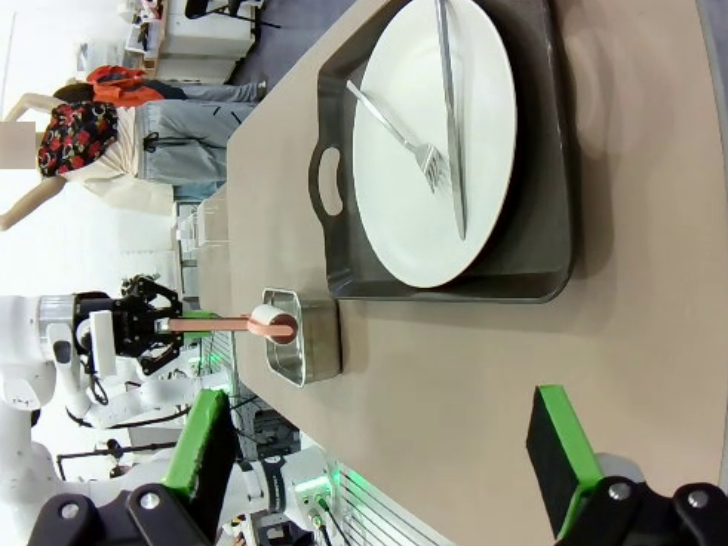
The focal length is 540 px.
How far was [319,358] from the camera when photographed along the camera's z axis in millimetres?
674

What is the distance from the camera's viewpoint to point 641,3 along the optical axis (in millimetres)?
265

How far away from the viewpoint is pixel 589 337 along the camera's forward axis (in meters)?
0.328

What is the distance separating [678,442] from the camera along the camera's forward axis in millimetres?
266

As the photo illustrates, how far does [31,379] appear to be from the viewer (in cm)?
61.5

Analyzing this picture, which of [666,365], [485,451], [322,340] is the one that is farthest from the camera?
[322,340]

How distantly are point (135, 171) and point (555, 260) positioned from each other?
1.796 meters

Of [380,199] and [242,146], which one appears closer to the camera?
[380,199]

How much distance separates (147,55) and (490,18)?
4071 mm

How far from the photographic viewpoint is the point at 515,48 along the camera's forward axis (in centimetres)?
36.5

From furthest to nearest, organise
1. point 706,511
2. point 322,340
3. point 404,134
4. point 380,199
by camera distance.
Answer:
point 322,340 → point 380,199 → point 404,134 → point 706,511

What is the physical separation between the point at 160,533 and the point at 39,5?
5121 millimetres

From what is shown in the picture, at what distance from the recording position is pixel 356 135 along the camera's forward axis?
1.862 feet

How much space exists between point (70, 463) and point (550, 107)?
301.9cm

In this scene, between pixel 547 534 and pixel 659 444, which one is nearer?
pixel 659 444

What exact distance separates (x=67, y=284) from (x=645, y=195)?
444.7cm

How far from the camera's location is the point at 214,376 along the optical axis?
2388 mm

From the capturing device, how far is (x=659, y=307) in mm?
278

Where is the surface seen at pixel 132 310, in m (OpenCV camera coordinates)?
(-0.298, 0.050, 0.649)

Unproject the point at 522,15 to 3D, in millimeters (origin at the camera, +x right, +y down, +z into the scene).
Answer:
(116, -191, 355)

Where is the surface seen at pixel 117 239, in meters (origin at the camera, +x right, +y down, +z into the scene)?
(-2.020, -0.263, 4.092)

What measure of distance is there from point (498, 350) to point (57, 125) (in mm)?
1762

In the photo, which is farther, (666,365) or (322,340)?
(322,340)
